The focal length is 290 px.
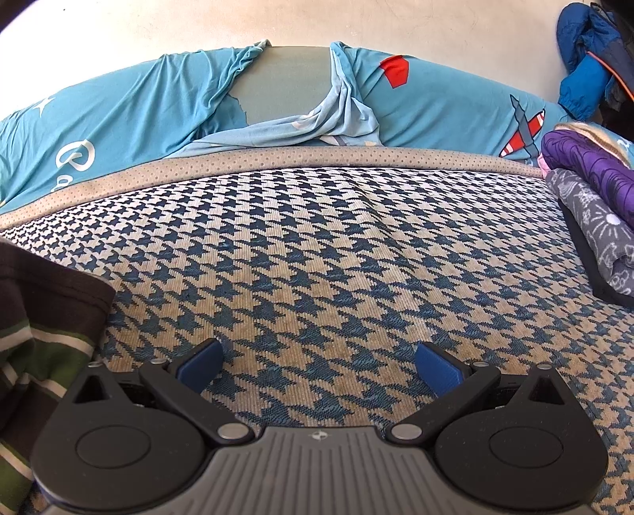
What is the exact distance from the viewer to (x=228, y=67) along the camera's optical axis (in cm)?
30.6

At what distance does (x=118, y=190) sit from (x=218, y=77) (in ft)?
0.640

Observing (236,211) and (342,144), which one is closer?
(236,211)

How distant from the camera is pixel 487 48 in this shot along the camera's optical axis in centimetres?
39.2

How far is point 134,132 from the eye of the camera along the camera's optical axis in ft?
0.977

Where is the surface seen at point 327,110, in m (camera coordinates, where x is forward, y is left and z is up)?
(0.346, -0.012, 0.216)

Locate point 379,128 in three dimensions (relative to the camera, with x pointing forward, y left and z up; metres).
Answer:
(0.381, -0.088, 0.211)

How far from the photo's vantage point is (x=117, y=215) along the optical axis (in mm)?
256

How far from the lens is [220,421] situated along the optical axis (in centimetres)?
6.0

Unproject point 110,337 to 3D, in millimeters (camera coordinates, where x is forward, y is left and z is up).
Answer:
(144, 125, -38)

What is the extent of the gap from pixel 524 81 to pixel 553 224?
0.446m

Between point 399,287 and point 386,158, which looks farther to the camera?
point 386,158

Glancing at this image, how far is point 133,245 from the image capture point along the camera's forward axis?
8.55 inches

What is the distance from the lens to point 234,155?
33.1cm

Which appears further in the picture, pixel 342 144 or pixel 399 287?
pixel 342 144

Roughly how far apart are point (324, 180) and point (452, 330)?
22.5 centimetres

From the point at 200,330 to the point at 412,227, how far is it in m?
0.197

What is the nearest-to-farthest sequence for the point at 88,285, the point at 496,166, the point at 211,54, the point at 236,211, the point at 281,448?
the point at 281,448, the point at 88,285, the point at 236,211, the point at 211,54, the point at 496,166

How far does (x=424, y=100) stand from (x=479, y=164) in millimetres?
144

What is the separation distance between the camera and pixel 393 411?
12.5 centimetres

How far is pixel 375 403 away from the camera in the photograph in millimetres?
128

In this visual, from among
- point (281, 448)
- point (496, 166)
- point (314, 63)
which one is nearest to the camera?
point (281, 448)

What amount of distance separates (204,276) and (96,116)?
0.348 meters
